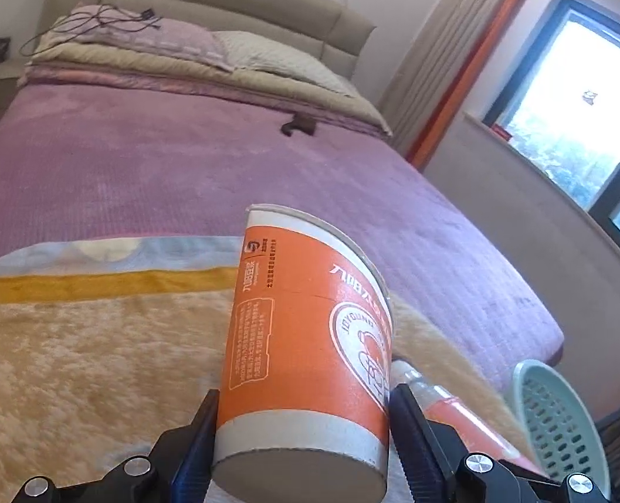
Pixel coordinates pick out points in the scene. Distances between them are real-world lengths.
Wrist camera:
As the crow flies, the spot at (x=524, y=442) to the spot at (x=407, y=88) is 255.8 centimeters.
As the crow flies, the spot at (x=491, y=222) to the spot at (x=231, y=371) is 222.5 centimeters.
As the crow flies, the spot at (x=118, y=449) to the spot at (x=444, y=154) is 247.4 centimeters.
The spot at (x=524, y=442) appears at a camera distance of 27.9 centimeters.
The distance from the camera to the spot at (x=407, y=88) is 237.5 centimeters.
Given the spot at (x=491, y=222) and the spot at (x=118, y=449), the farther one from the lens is the spot at (x=491, y=222).
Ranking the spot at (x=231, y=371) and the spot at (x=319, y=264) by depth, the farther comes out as the spot at (x=319, y=264).
